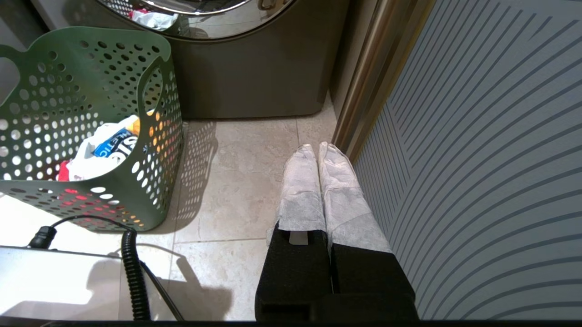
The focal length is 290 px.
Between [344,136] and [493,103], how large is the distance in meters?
0.17

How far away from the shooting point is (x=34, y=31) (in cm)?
68.1

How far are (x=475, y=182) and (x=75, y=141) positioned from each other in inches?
32.59

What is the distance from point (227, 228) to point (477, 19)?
64.9cm

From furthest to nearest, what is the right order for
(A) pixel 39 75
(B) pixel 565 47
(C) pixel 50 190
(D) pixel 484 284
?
(A) pixel 39 75
(C) pixel 50 190
(D) pixel 484 284
(B) pixel 565 47

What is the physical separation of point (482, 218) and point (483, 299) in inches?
2.66

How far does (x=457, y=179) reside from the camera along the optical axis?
259 millimetres

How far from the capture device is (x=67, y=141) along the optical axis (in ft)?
2.23

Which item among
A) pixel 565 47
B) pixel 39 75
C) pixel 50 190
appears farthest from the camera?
pixel 39 75

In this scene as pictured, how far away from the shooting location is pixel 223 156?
0.85m

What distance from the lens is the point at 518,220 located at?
20.1 centimetres

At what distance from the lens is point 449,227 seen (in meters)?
0.27

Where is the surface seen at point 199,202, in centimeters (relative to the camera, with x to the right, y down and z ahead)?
(-23.9, 10.5, 76.2)

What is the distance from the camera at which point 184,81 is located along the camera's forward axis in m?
0.77

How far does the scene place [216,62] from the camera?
0.72 meters

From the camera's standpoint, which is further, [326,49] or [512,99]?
[326,49]

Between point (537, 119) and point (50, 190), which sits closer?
point (537, 119)

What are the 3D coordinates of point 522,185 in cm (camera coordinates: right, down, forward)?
(15.8, 1.6, 19.8)

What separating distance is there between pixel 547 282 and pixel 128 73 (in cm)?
83.6

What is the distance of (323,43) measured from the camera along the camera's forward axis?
0.72 m

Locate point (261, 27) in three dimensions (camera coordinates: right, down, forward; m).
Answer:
(-0.068, -0.304, 0.655)

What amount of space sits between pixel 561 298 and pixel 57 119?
2.820 feet

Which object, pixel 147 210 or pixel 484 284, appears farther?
pixel 147 210
